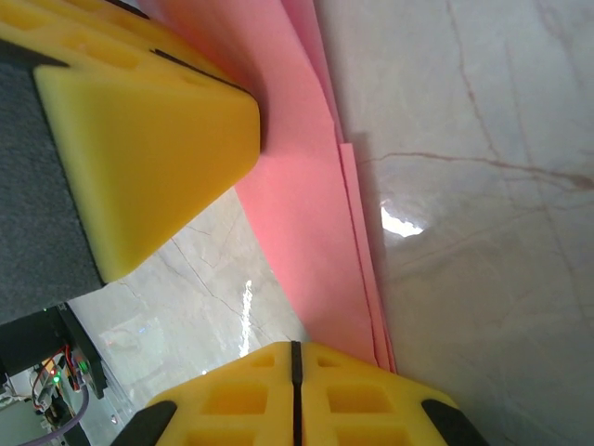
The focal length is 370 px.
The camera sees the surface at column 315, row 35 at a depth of 61mm.
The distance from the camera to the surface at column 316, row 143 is 68mm.
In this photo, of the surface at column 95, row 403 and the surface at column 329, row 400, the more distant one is the surface at column 95, row 403.
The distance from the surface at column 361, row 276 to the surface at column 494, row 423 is 33mm.
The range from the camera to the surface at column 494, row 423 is 61mm.
